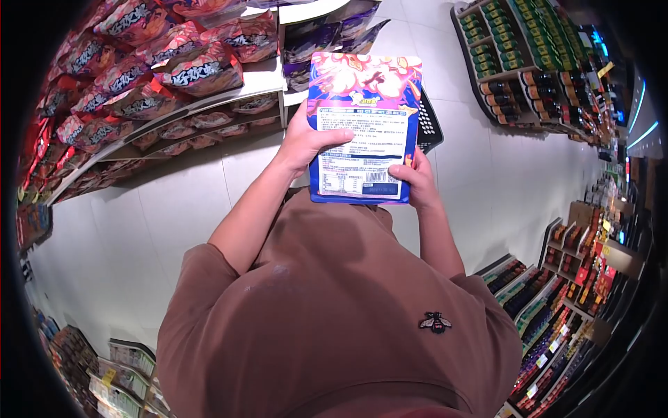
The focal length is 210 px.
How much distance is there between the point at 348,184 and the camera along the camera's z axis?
0.358 metres

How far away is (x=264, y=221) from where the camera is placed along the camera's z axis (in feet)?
1.113

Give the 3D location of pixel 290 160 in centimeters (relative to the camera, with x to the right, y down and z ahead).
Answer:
(-7.6, -7.8, 29.8)

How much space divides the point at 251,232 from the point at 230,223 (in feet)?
0.128

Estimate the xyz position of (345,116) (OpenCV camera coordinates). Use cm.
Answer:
(0.5, -14.7, 29.7)

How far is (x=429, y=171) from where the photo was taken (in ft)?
1.191

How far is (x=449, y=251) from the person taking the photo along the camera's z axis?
391mm

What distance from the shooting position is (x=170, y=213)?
115.3 centimetres

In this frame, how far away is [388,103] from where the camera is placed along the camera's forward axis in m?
0.277

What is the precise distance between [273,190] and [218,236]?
4.95 inches

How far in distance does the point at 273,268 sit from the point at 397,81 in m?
0.303

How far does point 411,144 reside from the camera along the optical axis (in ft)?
1.049

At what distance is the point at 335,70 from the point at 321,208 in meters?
0.235

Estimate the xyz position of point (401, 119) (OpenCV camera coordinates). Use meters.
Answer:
(0.089, -0.146, 0.295)

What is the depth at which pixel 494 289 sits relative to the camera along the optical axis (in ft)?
7.126

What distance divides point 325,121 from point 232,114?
0.602 meters

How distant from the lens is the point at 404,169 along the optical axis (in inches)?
13.03
